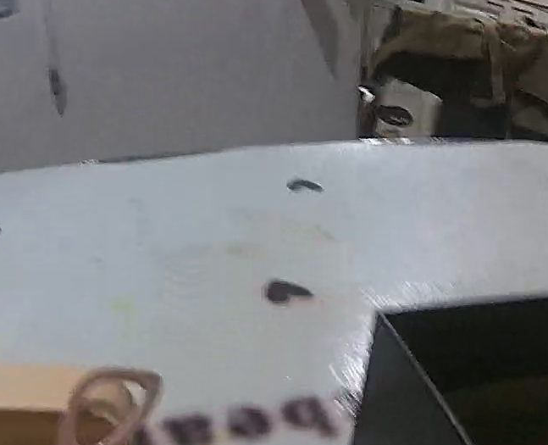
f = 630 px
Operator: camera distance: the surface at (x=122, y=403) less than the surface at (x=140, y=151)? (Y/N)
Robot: Y.
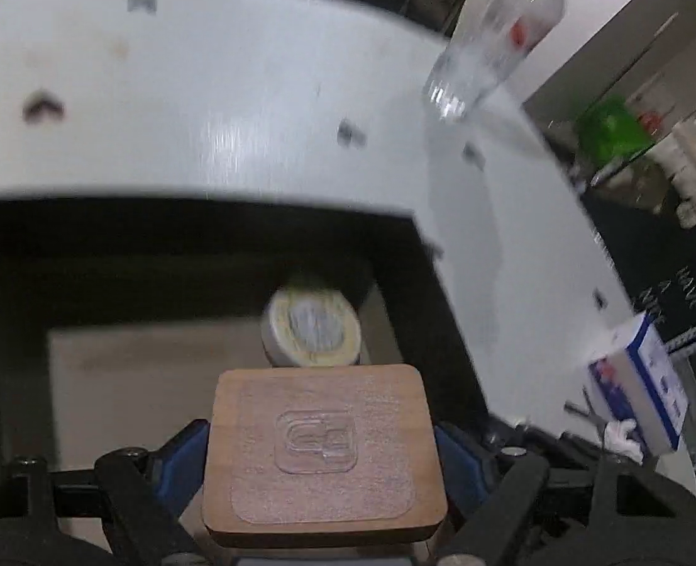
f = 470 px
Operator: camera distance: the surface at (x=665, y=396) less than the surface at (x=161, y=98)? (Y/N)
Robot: N.
